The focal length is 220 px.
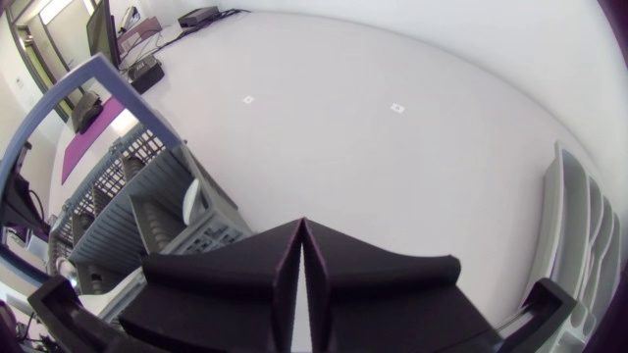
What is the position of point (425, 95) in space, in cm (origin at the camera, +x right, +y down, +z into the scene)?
(19.0, -11.0, 30.4)

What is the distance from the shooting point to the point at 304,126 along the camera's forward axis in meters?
0.298

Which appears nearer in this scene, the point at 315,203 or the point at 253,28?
the point at 315,203

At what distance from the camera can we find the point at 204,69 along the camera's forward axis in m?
0.460

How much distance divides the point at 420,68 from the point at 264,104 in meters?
0.291

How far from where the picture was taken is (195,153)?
0.991ft

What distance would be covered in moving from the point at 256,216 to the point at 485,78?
484mm

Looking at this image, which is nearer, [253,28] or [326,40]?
[326,40]

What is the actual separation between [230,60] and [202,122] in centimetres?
21.0

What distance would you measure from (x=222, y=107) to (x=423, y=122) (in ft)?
1.040

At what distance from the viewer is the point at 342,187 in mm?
238

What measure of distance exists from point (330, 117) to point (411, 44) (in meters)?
0.302

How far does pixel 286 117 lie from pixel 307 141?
0.193ft

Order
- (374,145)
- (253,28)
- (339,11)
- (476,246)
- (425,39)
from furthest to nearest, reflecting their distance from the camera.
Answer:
(253,28), (339,11), (425,39), (374,145), (476,246)

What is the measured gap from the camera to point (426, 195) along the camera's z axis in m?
0.217

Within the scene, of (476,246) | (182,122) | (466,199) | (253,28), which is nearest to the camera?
(476,246)

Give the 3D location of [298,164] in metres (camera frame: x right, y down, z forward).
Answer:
(-0.007, -0.001, 0.264)

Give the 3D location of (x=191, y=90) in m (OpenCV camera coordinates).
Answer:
(-0.240, -0.158, 0.412)

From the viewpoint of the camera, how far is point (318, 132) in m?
0.288

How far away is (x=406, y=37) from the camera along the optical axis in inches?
16.69

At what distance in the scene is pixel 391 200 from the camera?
0.725ft

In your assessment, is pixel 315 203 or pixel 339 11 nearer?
pixel 315 203

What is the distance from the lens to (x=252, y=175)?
265mm
